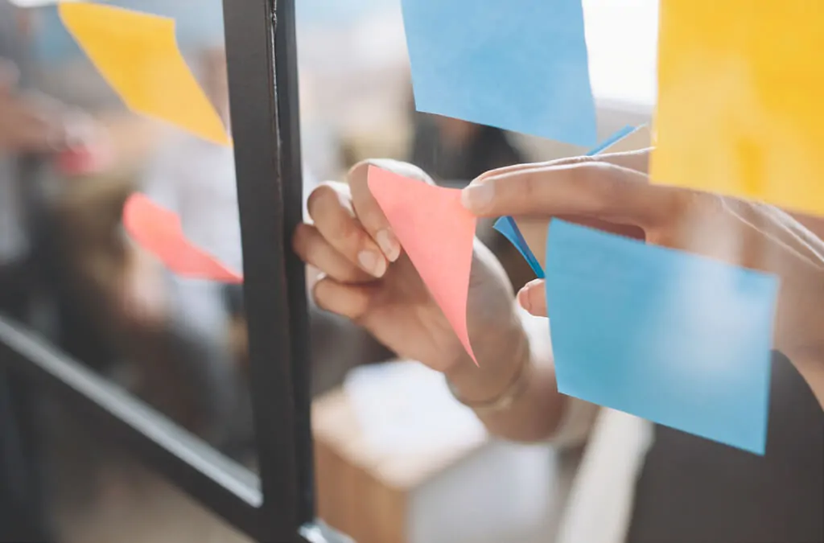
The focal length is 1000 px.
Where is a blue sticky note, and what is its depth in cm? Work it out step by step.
Position in the image: (661, 333)
Endpoints: (547, 264), (768, 399)
Size in the image = √((768 − 547)² + (399 − 264)²) = 259 px
True size ≈ 8.2 cm
Distance from the camera = focal length × true size / size in the image = 1000 × 8.2 / 259 = 31.7 cm
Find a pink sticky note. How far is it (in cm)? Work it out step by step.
Position in the image: (431, 239)
Endpoints: (388, 171), (477, 363)
Size in the image = √((477 − 388)² + (363 − 171)²) = 212 px
True size ≈ 7.7 cm
Distance from the camera = focal length × true size / size in the image = 1000 × 7.7 / 212 = 36.3 cm
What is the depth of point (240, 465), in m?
0.52
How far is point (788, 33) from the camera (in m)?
0.28
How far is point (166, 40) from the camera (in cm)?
42.9
